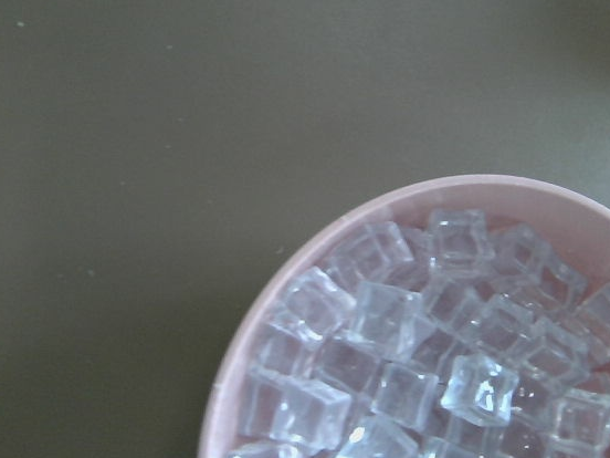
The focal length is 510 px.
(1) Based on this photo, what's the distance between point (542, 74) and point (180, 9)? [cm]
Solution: 21.1
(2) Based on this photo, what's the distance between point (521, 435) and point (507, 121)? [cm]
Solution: 17.0
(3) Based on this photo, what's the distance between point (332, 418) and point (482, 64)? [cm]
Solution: 21.5
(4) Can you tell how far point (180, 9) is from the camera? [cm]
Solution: 27.5
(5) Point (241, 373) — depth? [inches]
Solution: 7.1
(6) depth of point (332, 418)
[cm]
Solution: 20.1
